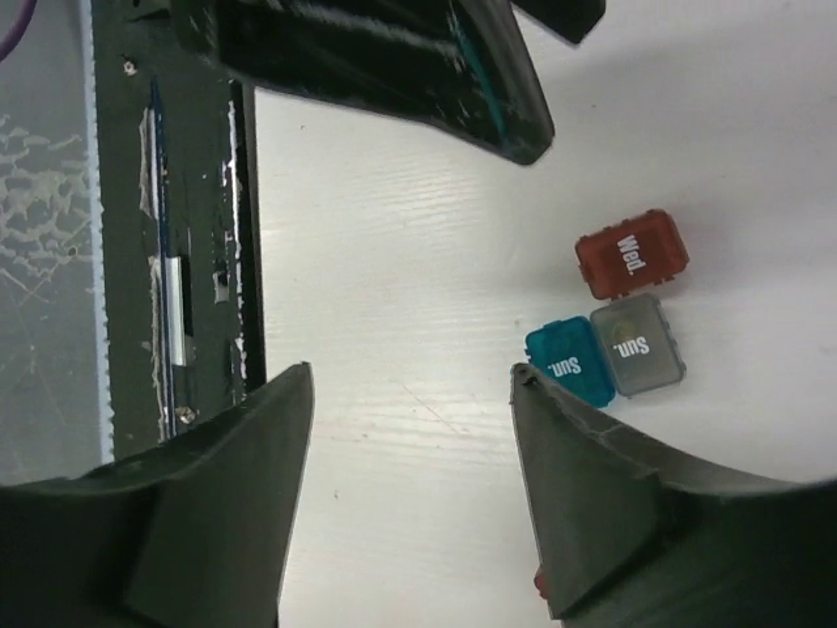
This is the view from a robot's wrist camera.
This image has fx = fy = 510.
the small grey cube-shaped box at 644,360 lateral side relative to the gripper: Right
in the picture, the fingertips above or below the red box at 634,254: Below
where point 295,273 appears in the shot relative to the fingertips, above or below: Above
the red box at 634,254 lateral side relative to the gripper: Right
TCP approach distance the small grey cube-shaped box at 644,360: 35 millimetres
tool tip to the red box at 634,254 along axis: 68 millimetres
